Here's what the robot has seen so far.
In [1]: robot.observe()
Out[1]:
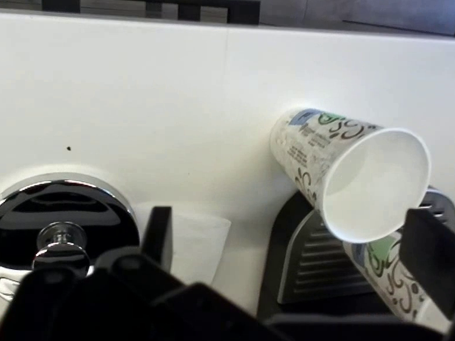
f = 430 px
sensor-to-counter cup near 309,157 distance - 30 cm
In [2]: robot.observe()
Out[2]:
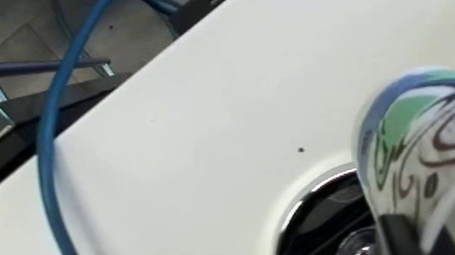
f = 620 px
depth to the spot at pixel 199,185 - 39 cm
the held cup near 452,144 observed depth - 16 cm
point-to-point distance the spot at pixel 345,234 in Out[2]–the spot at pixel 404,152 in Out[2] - 21 cm
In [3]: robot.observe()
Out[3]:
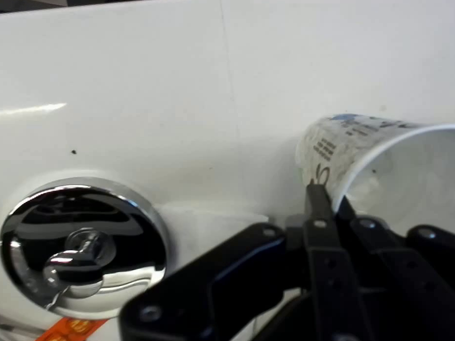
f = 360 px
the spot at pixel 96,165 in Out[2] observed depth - 39 cm
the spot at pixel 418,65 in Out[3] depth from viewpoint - 26 cm
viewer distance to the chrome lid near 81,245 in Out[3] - 29 cm
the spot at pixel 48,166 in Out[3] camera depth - 29 cm
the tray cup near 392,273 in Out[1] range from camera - 34 cm
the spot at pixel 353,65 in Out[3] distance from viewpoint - 26 cm
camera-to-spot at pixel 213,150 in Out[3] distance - 28 cm
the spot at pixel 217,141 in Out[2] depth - 39 cm
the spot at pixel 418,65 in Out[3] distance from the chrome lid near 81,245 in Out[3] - 29 cm
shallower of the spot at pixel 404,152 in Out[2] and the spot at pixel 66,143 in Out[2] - the spot at pixel 404,152 in Out[2]
